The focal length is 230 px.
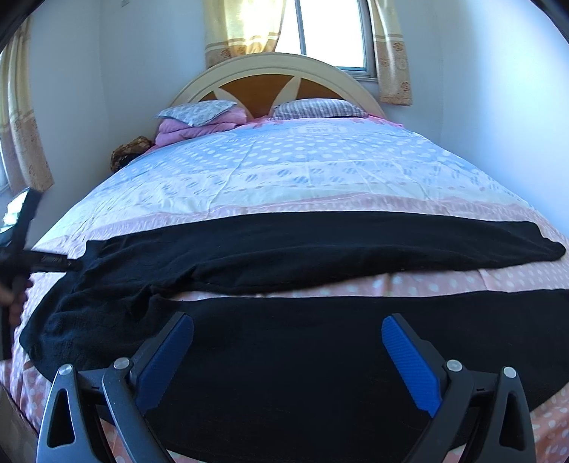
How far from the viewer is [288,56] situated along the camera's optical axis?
4.501 feet

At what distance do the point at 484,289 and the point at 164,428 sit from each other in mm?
319

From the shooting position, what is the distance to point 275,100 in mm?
1577

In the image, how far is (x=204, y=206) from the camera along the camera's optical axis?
1.383ft

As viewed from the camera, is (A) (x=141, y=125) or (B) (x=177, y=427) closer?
(B) (x=177, y=427)

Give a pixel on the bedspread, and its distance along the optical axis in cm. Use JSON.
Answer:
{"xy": [284, 168], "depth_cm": 55.1}

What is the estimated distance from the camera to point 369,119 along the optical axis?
1.24 meters

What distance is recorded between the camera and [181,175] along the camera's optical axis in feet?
2.02

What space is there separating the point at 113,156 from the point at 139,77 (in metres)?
0.76

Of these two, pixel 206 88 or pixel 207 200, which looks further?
pixel 206 88

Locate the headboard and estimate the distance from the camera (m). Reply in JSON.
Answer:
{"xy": [276, 67], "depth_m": 1.428}

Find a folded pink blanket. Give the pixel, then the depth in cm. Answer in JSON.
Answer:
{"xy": [193, 130], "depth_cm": 122.3}

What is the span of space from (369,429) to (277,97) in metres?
1.86

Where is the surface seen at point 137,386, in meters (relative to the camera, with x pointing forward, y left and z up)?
(0.052, 0.049, -0.050)

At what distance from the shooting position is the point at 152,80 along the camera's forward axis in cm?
143.7

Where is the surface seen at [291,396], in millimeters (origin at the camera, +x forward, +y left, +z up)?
(128, -5, -110)

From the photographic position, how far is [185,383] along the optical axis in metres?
0.14

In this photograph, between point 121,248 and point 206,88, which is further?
point 206,88

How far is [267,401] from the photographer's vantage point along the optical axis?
12.7 centimetres

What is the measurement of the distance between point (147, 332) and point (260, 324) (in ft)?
0.40
